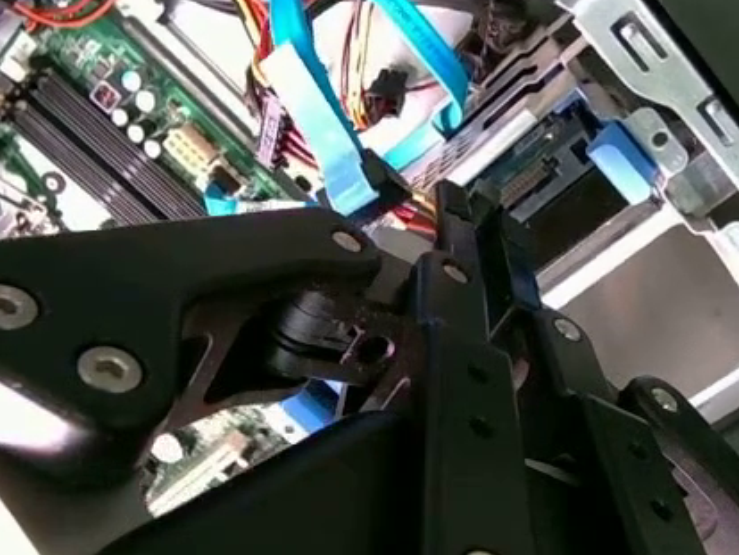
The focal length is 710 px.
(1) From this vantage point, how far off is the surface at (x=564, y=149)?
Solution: About 16.0 cm from the camera.
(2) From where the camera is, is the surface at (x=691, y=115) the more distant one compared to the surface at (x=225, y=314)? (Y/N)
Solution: Y.
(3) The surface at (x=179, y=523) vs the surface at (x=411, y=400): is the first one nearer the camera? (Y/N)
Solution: Y.
